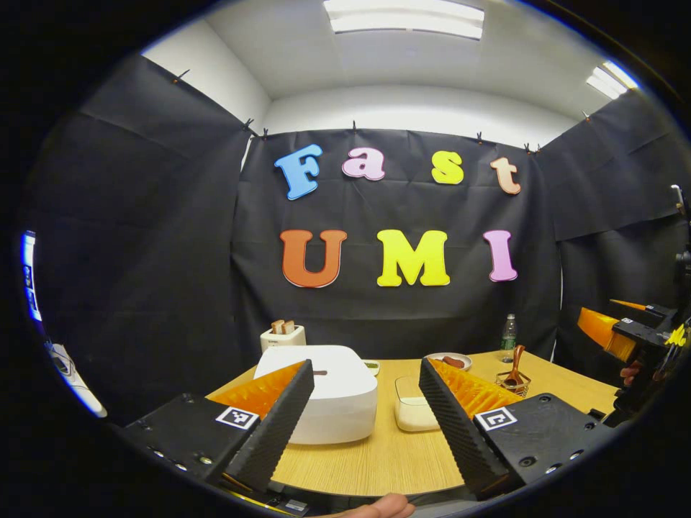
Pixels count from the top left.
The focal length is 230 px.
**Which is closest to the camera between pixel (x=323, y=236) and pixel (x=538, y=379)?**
pixel (x=538, y=379)

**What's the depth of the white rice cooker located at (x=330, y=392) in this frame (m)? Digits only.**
0.307

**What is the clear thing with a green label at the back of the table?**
A plastic bottle

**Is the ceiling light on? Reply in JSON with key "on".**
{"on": true}

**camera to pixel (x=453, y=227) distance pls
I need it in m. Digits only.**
0.983

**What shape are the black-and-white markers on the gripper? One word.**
Square

